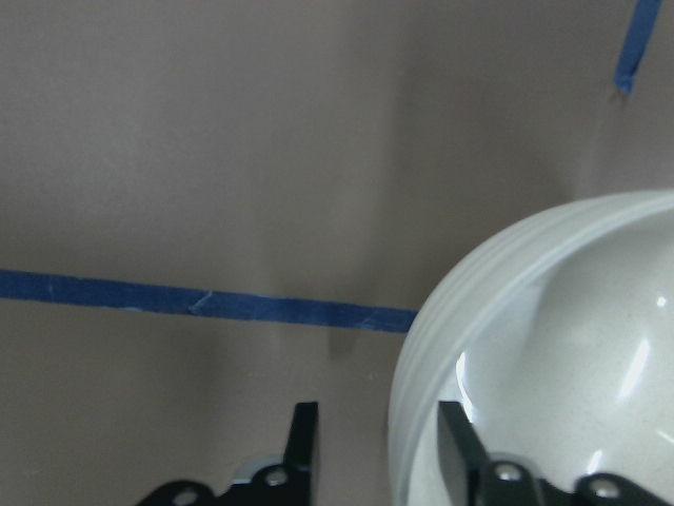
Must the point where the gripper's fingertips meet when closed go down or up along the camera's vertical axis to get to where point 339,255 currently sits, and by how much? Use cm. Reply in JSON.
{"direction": "up", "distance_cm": 5.7}

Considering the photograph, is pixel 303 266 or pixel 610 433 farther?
pixel 610 433

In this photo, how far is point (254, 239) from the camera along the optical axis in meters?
0.167

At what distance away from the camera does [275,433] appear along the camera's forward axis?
0.190m

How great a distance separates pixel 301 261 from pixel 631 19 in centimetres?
14.3

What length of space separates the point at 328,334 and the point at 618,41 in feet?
0.481

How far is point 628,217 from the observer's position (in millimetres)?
108

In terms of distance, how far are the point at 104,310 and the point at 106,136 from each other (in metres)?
0.058

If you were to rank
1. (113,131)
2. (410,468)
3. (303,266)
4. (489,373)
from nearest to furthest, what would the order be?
1. (410,468)
2. (113,131)
3. (303,266)
4. (489,373)

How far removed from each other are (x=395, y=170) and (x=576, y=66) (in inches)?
2.88

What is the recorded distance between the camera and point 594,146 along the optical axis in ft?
0.592

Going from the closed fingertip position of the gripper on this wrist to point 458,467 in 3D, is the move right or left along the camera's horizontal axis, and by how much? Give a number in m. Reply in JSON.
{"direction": "right", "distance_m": 0.018}

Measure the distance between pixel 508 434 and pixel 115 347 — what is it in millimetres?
157

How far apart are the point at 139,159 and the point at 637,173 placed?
0.180m

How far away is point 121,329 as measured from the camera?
16.8 cm

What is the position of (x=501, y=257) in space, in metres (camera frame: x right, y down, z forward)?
(0.043, 0.001, 0.129)

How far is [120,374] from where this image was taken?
0.172 meters

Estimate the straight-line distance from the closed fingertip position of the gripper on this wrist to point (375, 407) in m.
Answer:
0.035

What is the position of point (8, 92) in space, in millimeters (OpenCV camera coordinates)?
(-96, -47, 142)

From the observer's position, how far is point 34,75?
14.2cm

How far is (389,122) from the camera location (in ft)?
0.539

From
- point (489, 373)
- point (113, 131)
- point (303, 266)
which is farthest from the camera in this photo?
point (489, 373)

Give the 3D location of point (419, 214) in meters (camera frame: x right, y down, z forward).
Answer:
(0.029, -0.015, 0.175)

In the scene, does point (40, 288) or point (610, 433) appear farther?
point (610, 433)

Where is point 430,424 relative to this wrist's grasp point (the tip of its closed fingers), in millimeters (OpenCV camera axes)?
(19, 1, 9)

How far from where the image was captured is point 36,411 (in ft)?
0.558
